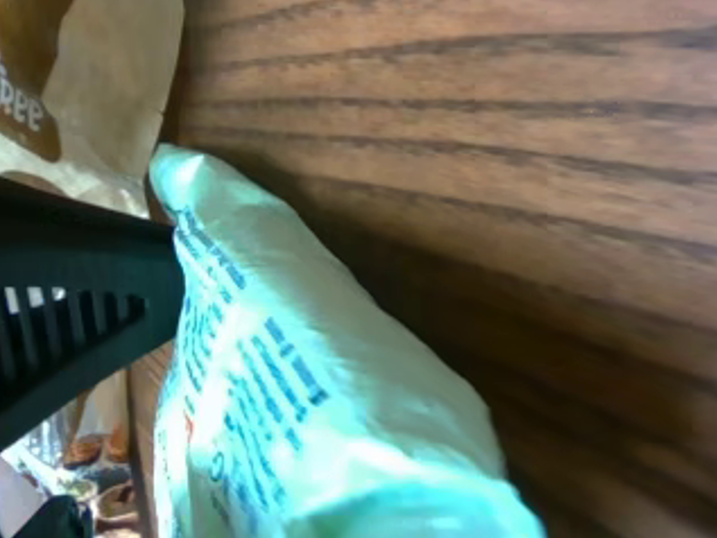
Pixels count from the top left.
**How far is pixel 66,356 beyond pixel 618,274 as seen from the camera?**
5.0 centimetres

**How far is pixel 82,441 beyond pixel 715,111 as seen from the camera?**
15.4 centimetres

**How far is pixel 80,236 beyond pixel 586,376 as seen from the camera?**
3.5 centimetres

